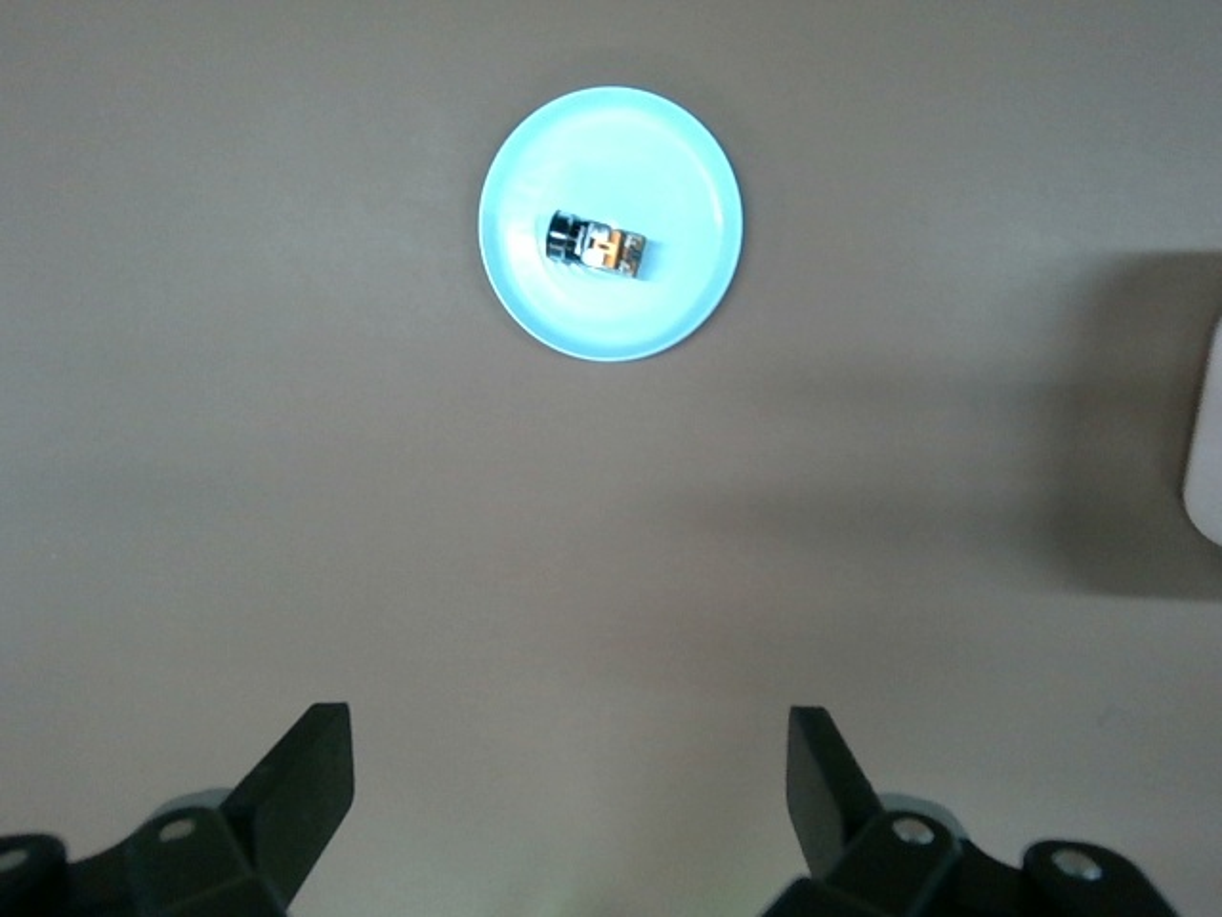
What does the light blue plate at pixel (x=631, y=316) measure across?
I'd say 0.186 metres.
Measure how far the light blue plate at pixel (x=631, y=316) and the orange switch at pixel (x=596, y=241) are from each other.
Approximately 0.064 metres.
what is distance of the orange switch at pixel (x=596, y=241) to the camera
About 0.505 metres.
